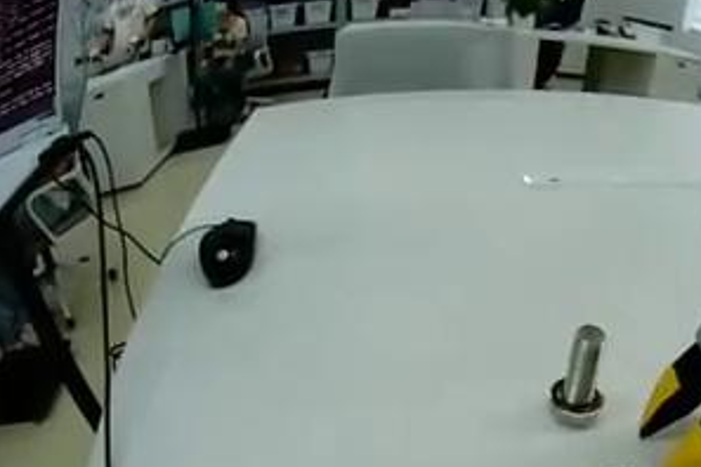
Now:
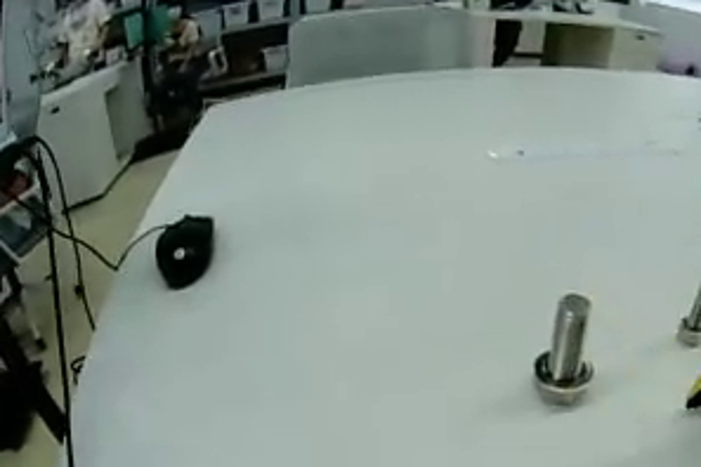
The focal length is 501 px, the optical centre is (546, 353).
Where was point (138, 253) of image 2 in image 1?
[181, 250]
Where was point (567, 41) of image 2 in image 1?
[609, 64]
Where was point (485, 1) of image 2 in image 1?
[529, 19]
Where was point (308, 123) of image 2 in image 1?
[349, 135]
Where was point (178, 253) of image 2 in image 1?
[221, 254]
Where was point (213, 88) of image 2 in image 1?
[257, 87]
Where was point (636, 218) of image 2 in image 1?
[659, 251]
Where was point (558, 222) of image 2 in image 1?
[584, 252]
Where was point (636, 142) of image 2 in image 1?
[666, 175]
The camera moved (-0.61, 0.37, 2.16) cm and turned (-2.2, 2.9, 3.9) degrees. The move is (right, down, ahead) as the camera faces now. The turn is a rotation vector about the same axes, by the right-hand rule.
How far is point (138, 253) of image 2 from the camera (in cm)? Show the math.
Match in image 1: (181, 250)
Lens distortion: too large to triangulate
Estimated depth: about 38.5 cm
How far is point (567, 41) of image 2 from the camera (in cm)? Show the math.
Match in image 1: (609, 64)
Lens distortion: too large to triangulate
Estimated depth: about 282.0 cm
